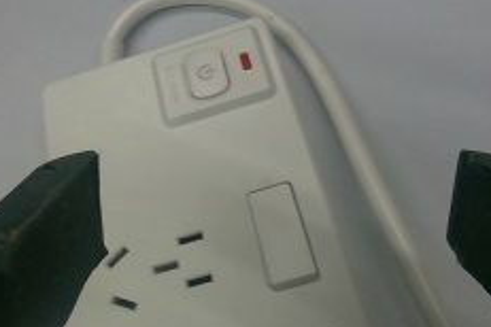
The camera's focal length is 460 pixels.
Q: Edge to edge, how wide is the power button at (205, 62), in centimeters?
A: 1.2cm
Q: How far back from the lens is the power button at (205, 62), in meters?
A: 0.155m
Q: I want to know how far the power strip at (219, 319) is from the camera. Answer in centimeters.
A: 12.6cm
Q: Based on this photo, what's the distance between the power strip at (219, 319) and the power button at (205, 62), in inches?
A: 3.2in
